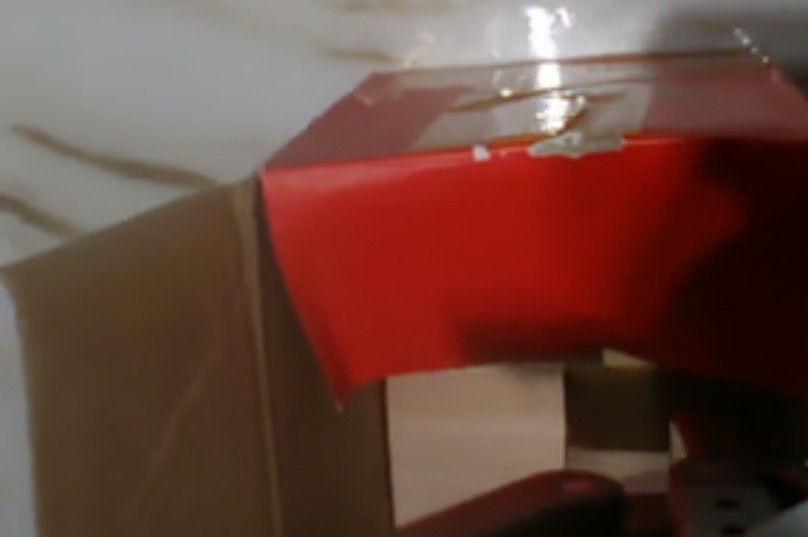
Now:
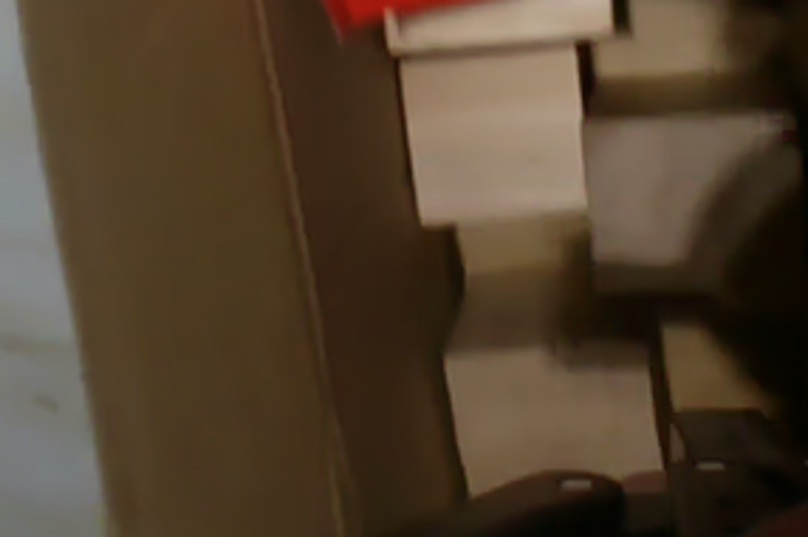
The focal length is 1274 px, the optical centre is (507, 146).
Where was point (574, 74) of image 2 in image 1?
[560, 397]
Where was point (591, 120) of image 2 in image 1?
[577, 435]
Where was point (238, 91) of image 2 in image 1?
[237, 478]
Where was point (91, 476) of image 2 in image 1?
out of view
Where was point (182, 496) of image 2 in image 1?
out of view
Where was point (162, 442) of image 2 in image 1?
out of view
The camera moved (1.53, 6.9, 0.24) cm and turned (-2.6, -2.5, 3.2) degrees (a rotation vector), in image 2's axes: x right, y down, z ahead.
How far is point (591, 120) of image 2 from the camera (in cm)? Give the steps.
Match in image 1: (577, 435)
Lens distortion: small
Without the rotation = (577, 435) rotated by (2.6, 2.5, -3.2) degrees = (646, 370)
Shift in y = 370 − 120 = 250 px
Pixels from centre = 370 − 146 = 224 px
Depth = (focal length × move down − pixels from centre × move ahead) / shift = (1274 × 6.9 − 224 × 0.24) / 250 = (8790.6 − 53.76) / 250 = 8736.84 / 250 = 34.9 cm
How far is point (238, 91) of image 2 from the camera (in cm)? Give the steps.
Match in image 1: (237, 478)
Lens distortion: small
Without the rotation = (237, 478) rotated by (2.6, 2.5, -3.2) degrees = (314, 427)
Shift in y = 427 − 91 = 336 px
Pixels from centre = 427 − 146 = 281 px
Depth = (focal length × move down − pixels from centre × move ahead) / shift = (1274 × 6.9 − 281 × 0.24) / 336 = (8790.6 − 67.44) / 336 = 8723.16 / 336 = 26.0 cm
